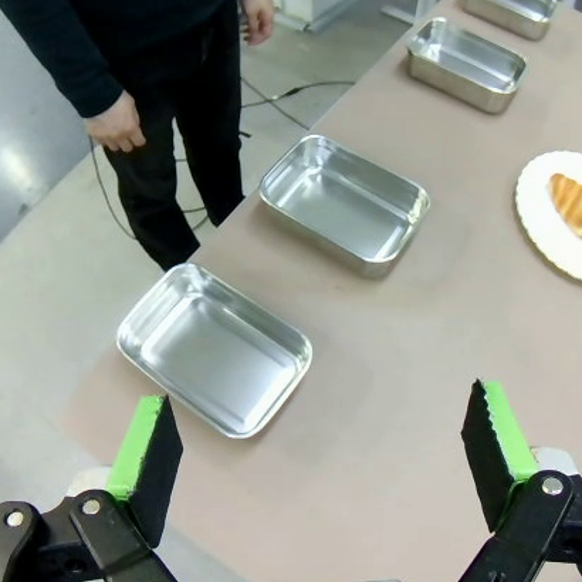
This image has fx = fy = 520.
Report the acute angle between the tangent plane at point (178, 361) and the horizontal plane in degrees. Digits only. 0
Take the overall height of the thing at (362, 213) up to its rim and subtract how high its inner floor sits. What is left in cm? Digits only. 5
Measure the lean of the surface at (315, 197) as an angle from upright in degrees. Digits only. 87
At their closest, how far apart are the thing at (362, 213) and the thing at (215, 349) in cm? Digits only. 10
